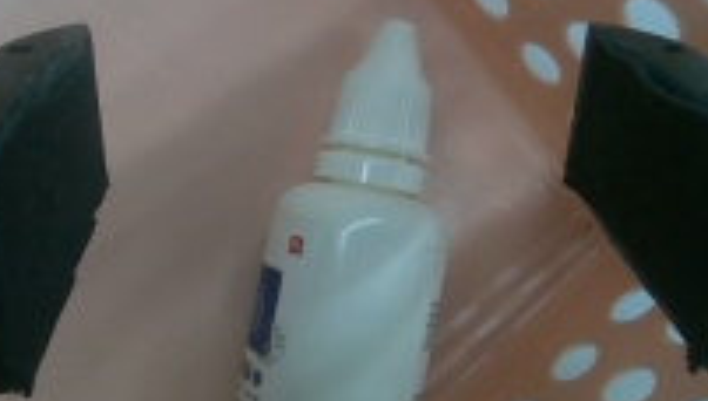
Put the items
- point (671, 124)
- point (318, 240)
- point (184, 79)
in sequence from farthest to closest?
point (184, 79) → point (318, 240) → point (671, 124)

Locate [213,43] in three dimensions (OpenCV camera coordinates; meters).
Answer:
(-0.027, -0.030, 0.144)

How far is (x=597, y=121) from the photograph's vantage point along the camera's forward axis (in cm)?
9.9

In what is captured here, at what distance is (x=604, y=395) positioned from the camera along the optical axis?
0.416 ft

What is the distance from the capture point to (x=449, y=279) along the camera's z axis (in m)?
0.157

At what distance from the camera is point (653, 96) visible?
0.286 feet

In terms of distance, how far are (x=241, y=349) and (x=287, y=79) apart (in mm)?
53

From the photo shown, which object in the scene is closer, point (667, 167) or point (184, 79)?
point (667, 167)

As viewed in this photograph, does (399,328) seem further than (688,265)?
Yes

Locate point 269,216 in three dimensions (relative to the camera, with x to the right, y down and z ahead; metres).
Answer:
(-0.017, 0.003, 0.148)

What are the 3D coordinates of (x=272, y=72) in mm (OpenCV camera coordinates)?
(-16, -25, 147)

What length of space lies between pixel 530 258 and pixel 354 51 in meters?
0.055

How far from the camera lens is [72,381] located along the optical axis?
0.141 meters

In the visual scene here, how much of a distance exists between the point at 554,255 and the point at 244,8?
8.0 centimetres

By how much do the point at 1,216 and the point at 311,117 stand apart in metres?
0.083

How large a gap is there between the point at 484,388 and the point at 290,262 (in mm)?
51

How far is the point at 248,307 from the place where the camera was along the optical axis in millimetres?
148

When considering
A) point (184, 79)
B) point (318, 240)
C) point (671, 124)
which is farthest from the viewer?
point (184, 79)

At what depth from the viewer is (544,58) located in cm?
13.5

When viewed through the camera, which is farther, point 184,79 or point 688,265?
point 184,79

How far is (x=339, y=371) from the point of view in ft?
0.403

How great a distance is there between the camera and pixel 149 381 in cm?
14.4

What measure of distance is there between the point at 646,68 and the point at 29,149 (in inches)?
2.78
